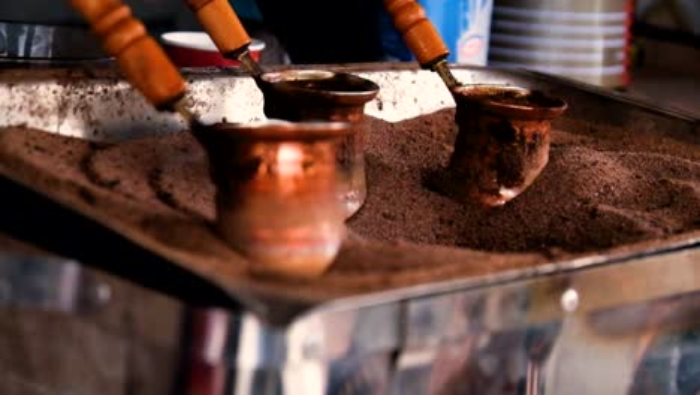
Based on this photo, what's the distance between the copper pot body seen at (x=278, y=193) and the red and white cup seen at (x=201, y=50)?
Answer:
Approximately 52.7 cm.
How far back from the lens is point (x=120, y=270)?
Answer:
Approximately 88.7 cm.
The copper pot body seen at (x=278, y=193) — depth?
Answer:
Approximately 89.6 cm.
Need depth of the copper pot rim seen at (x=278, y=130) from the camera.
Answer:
Approximately 90.5 cm.
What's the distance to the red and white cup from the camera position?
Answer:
Approximately 140.6 cm.
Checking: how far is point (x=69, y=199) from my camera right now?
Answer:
Approximately 93.7 cm.
